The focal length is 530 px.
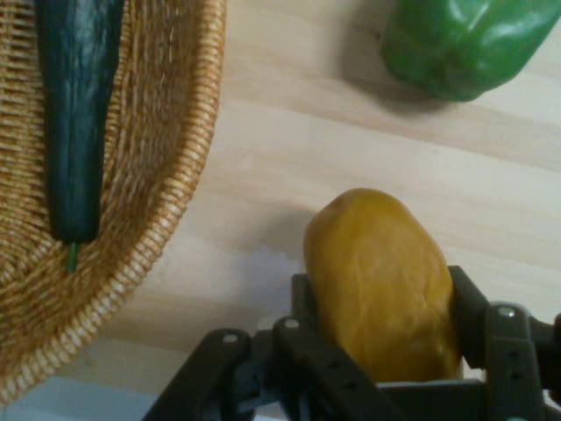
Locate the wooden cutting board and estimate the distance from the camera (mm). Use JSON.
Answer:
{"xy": [333, 167], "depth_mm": 253}

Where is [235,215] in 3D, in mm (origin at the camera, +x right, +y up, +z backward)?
(-21, -3, -245)

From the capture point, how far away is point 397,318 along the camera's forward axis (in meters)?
0.15

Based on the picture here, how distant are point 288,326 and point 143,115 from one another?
0.14 m

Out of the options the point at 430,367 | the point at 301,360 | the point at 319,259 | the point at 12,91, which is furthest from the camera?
the point at 12,91

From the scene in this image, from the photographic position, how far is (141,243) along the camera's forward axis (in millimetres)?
191

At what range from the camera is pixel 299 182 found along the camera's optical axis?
0.821 feet

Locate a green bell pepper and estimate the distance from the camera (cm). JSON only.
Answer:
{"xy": [461, 39], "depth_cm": 21.8}

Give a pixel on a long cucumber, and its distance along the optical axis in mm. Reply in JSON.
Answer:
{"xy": [77, 114], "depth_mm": 218}

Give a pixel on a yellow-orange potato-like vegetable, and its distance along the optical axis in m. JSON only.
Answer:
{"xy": [380, 277], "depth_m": 0.158}

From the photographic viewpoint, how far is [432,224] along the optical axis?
0.26 meters

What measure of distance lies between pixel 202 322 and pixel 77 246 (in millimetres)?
64

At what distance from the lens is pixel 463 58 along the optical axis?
222 mm

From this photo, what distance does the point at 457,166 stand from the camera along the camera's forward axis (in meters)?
0.26

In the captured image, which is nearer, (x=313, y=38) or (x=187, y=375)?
(x=187, y=375)

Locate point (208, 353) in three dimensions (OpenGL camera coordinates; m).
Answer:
(-0.017, -0.034, -0.125)

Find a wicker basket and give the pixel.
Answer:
(166,167)

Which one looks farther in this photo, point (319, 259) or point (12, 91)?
point (12, 91)

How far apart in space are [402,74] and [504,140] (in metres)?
0.06

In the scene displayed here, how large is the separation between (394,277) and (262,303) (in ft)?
0.32

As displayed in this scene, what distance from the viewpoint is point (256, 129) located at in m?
0.25

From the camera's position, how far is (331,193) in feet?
0.82
